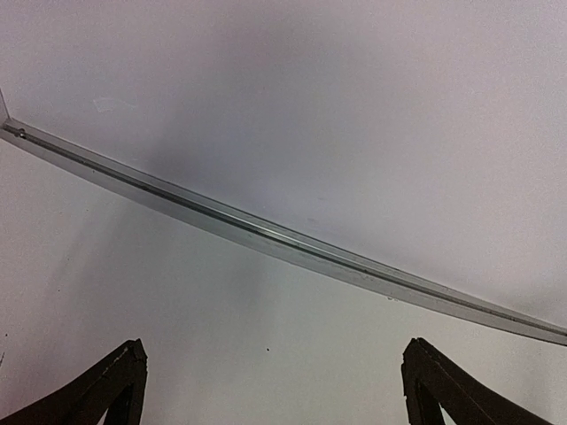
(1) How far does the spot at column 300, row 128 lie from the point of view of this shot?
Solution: around 218 mm
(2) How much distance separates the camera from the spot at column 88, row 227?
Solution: around 228 mm
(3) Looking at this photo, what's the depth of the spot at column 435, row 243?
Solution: around 291 mm
